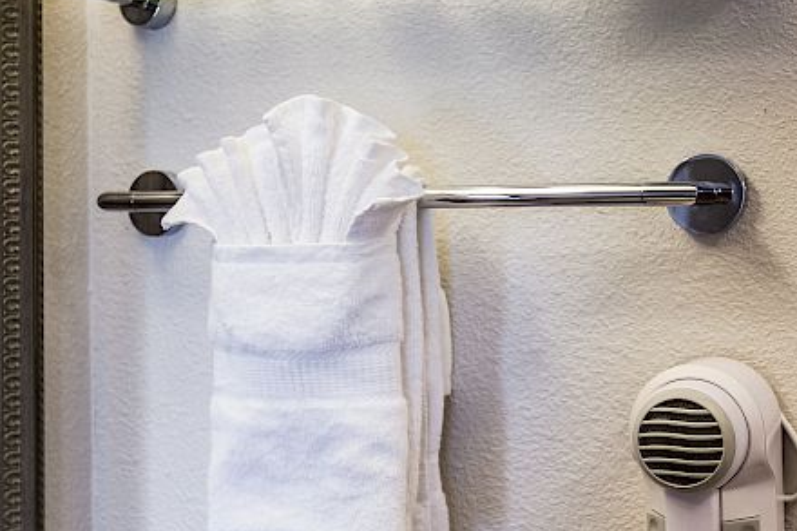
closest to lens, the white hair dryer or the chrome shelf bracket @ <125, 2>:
white hair dryer
